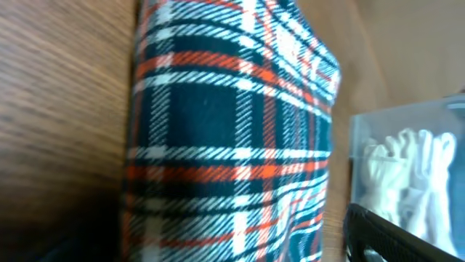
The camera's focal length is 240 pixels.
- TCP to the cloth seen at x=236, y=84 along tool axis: 0.01 metres
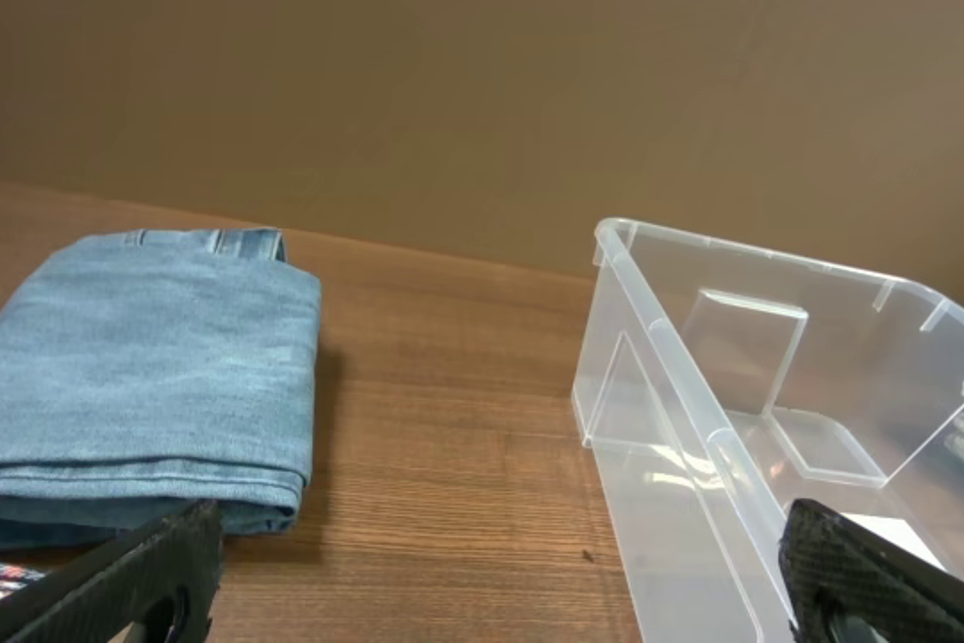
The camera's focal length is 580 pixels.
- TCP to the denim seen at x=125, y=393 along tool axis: 0.16 metres
